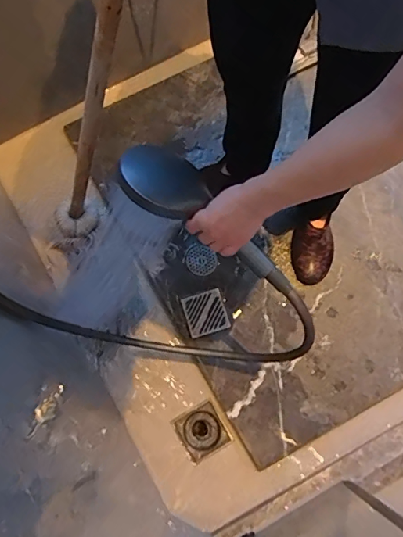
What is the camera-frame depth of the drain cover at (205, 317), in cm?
97.5
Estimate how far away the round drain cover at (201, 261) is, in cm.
101.2
